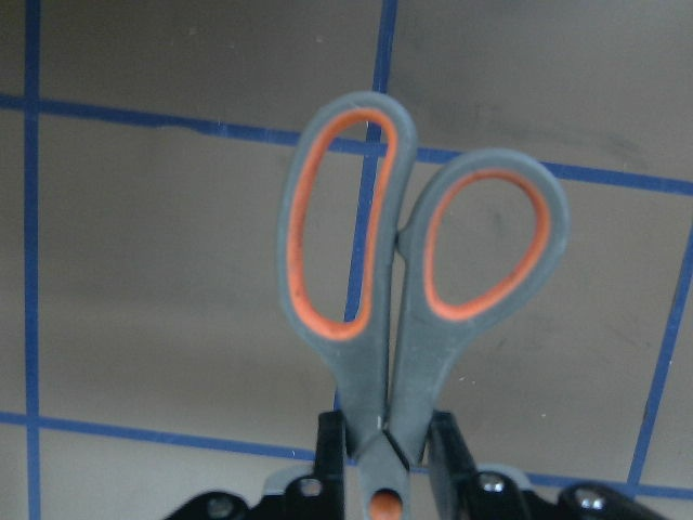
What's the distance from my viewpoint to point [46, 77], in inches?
13.5 inches
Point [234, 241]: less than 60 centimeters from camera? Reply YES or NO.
YES
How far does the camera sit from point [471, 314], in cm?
14.1 centimeters
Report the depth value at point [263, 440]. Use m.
0.394 meters
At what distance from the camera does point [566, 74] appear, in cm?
34.0 centimeters
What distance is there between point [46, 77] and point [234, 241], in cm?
16.9 centimeters
